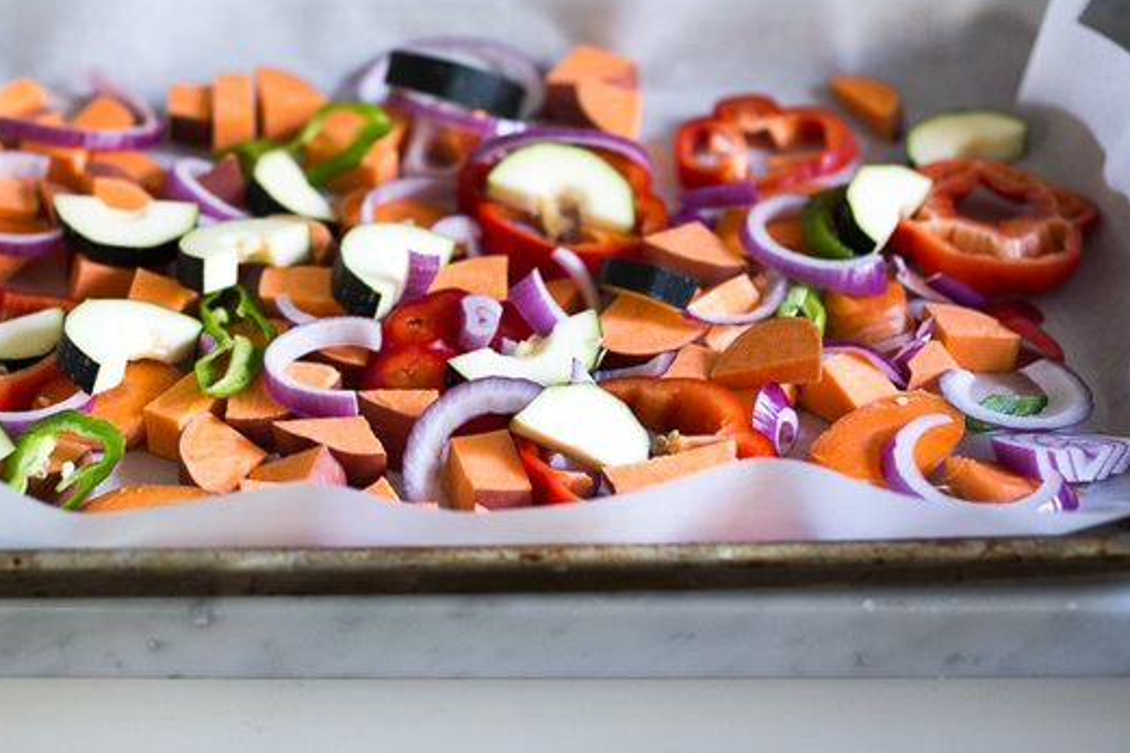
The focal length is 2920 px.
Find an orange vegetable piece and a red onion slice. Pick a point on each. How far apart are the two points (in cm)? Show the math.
Orange vegetable piece: pixel (881, 426), depth: about 94.9 cm
Red onion slice: pixel (927, 491), depth: about 92.1 cm
Offset across the image: about 2.1 cm
Depth offset = 94.9 - 92.1 = 2.8 cm
Straight-line distance = sqrt(offset across the image^2 + depth offset^2) = sqrt(2.1^2 + 2.8^2) = 3.5 cm
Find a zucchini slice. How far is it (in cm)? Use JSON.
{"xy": [968, 135], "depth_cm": 109.6}
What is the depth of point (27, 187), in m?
1.076
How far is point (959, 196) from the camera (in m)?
1.073
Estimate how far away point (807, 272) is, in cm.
101.2
